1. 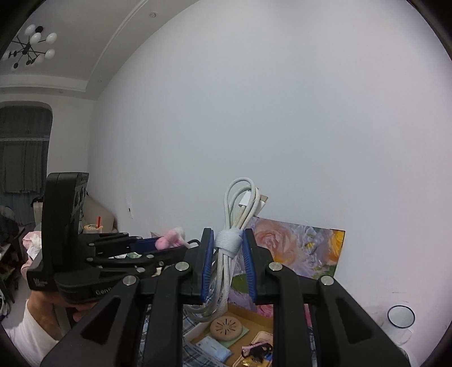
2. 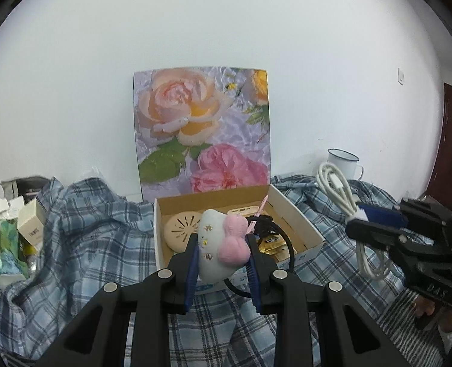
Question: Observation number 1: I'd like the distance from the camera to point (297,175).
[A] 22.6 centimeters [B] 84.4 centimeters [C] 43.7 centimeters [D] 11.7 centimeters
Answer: [C] 43.7 centimeters

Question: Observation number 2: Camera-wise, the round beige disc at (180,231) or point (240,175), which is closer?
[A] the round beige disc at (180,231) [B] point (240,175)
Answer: [A] the round beige disc at (180,231)

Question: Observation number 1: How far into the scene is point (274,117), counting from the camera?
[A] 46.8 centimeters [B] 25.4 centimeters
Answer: [A] 46.8 centimeters

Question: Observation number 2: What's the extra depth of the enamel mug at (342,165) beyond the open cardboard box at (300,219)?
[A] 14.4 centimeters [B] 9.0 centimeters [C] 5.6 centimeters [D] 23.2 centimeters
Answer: [A] 14.4 centimeters

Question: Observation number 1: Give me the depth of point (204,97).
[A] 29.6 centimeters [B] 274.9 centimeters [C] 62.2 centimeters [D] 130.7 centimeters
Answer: [C] 62.2 centimeters

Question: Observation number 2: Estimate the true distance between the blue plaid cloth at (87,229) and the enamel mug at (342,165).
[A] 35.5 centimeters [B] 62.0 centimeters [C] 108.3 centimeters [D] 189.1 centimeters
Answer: [B] 62.0 centimeters

